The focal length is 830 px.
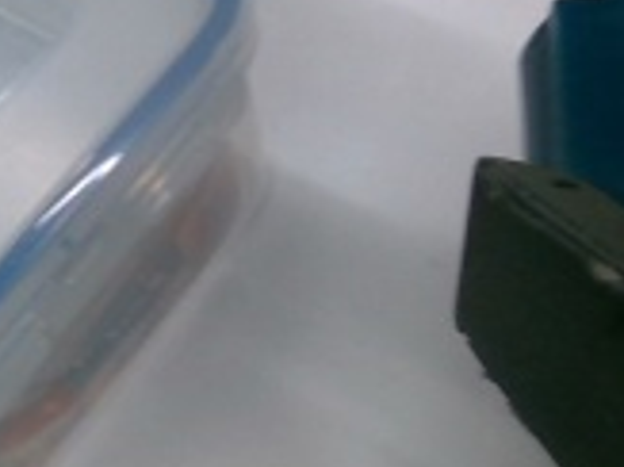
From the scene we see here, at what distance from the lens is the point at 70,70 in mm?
143

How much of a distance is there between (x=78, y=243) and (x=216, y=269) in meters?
0.061

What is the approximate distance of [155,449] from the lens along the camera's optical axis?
0.175 metres

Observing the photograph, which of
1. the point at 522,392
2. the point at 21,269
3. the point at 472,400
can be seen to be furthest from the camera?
the point at 472,400

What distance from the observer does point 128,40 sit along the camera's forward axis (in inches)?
5.70

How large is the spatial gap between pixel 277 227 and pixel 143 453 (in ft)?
0.190

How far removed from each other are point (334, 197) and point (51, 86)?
7.6 centimetres

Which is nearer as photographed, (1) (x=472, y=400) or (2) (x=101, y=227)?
(2) (x=101, y=227)

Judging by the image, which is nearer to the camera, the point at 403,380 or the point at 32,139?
the point at 32,139

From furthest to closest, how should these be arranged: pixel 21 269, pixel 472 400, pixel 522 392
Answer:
pixel 472 400, pixel 21 269, pixel 522 392

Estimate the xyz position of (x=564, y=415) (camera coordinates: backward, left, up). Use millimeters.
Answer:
(-89, -23, -17)

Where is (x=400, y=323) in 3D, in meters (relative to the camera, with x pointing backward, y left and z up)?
(-0.182, -0.017, -0.018)

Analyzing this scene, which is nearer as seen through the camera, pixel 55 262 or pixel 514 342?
pixel 514 342

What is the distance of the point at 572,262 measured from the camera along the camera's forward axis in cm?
8.5

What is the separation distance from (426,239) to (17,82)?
9.4 centimetres

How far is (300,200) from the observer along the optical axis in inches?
7.74

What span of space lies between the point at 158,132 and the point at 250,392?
0.214 ft

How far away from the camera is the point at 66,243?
0.131 metres

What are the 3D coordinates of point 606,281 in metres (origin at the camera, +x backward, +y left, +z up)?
(-0.081, -0.025, -0.004)

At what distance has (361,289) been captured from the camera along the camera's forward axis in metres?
0.186

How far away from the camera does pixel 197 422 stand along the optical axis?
176mm

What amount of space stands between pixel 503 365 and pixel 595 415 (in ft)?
0.047

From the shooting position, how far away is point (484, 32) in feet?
0.695
